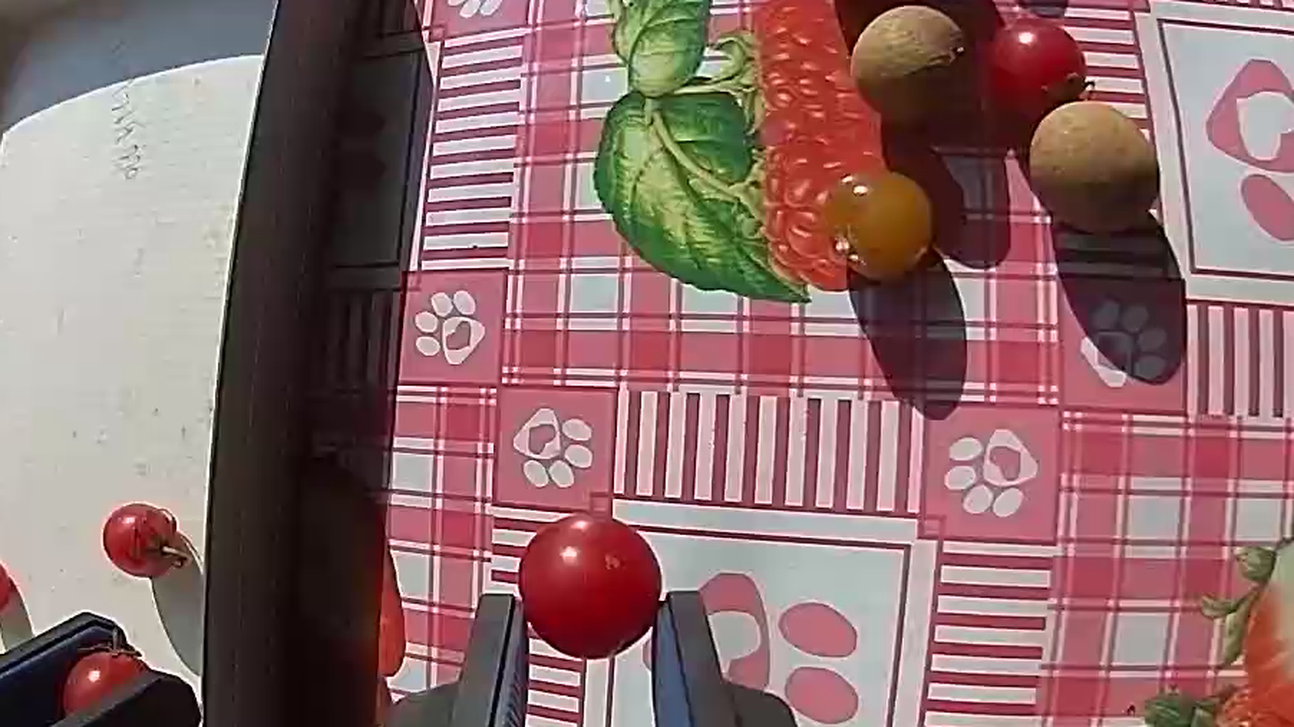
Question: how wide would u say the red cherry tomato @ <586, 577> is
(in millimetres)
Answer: 20

